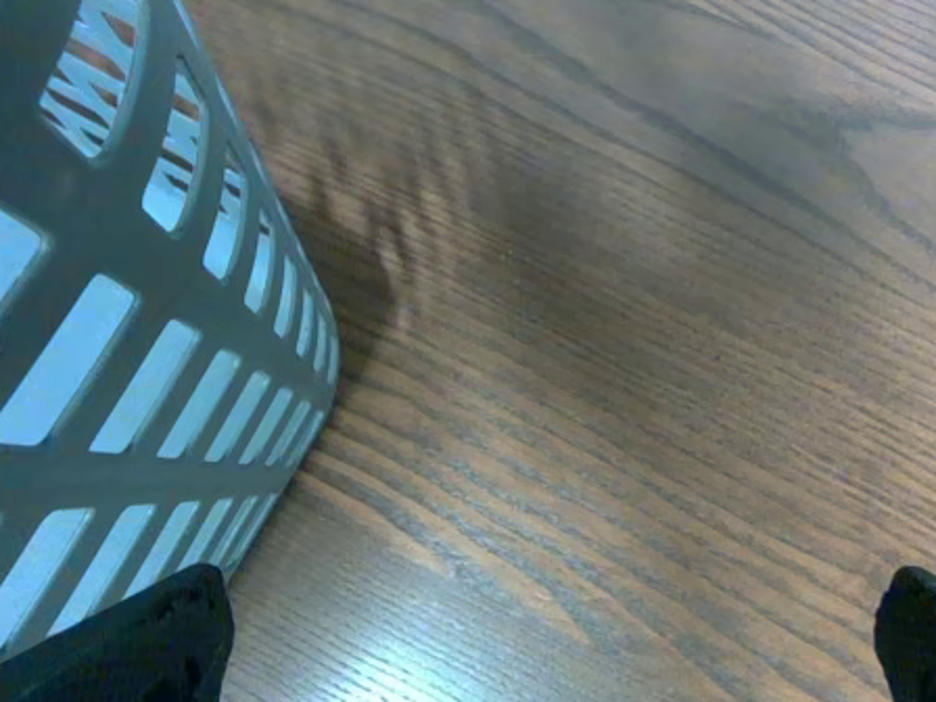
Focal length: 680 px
lateral/vertical alignment correction for the grey basket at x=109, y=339
Use mm.
The lateral and vertical move bringing the gripper in line with the grey basket is 64 mm left and 32 mm up.

From the camera, how far is the grey basket, in mm?
The z-distance from the camera to the grey basket is 99 mm.

